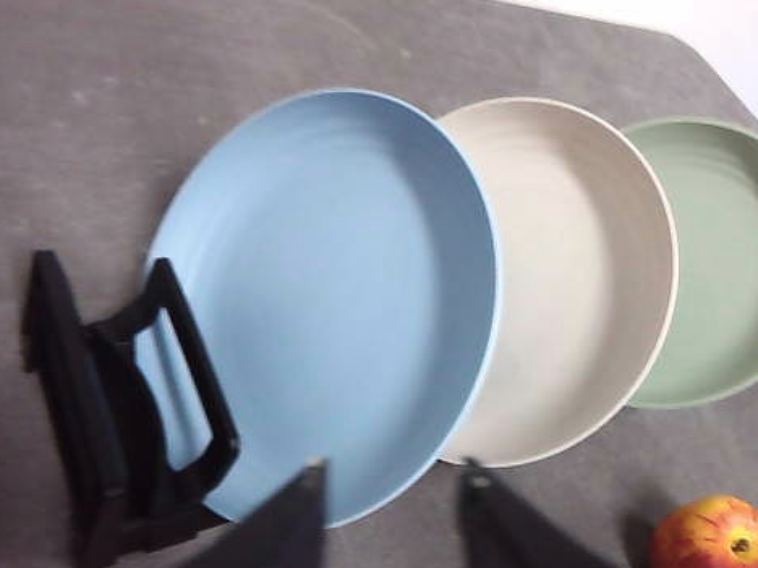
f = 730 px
Reading the photo left to right like a line of English text, do you come to the cream-white plate at pixel (x=579, y=203) before or after the photo's centre?
After

Moving sideways at a steady speed, the cream-white plate at pixel (x=579, y=203) would exit the picture quickest by heading which way, left or right?
Right

